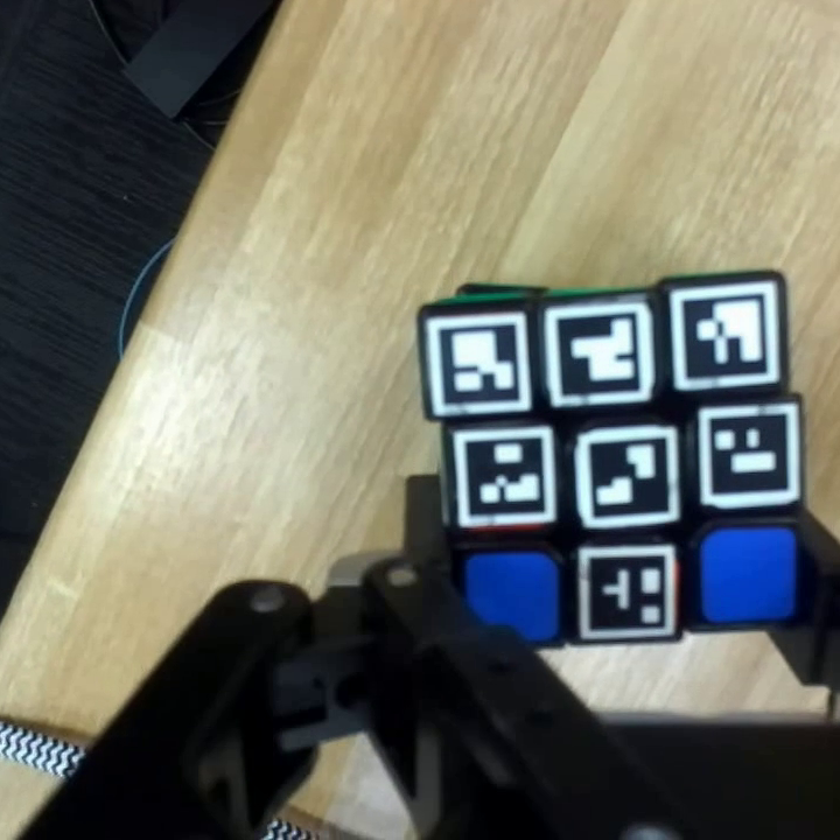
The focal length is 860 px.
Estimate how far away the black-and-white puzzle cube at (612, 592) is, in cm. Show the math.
Real size: about 1.5 cm
Edges: (577, 593), (677, 591)
Size in pixels = sqrt((677 - 577)^2 + (593 - 591)^2) = 100 px
Distance = focal length * real size / size in pixels = 860 * 1.5 / 100 = 12.9 cm
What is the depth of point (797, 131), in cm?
17.5
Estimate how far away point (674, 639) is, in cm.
13.5
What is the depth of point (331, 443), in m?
0.191
